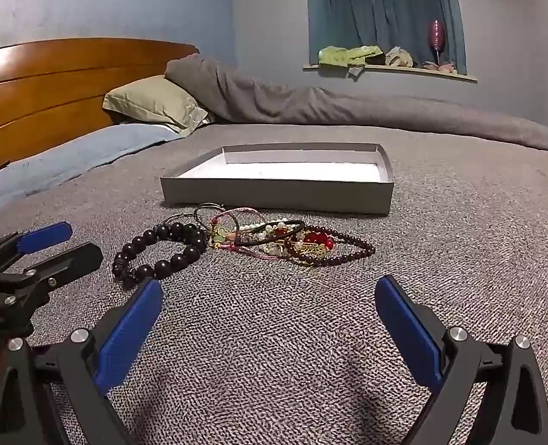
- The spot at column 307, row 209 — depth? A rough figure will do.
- about 28 cm
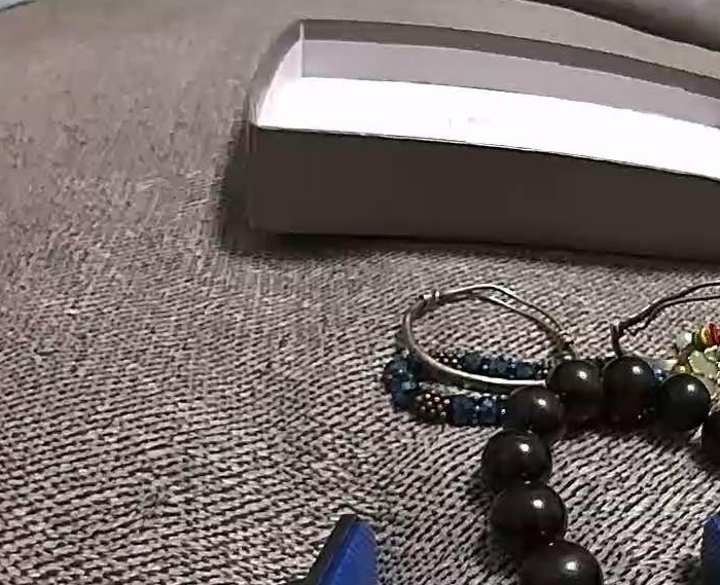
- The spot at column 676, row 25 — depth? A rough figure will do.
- about 76 cm
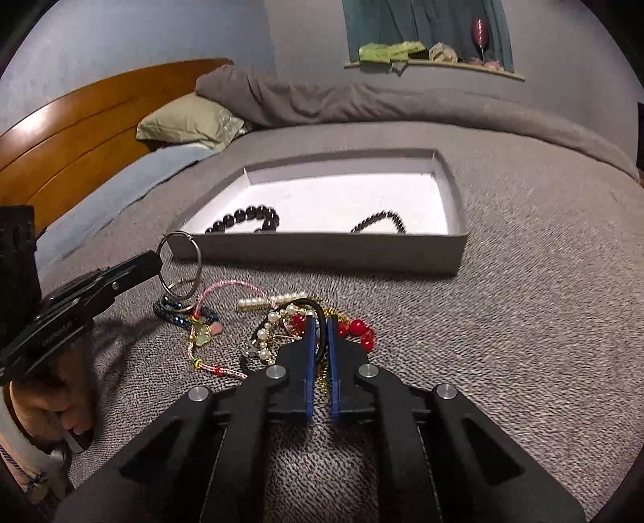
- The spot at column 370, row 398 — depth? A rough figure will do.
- about 7 cm
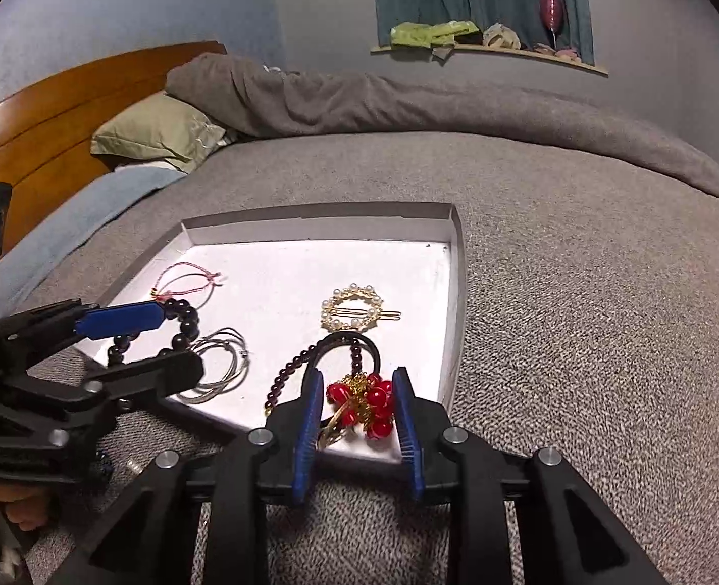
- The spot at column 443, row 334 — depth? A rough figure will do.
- about 17 cm
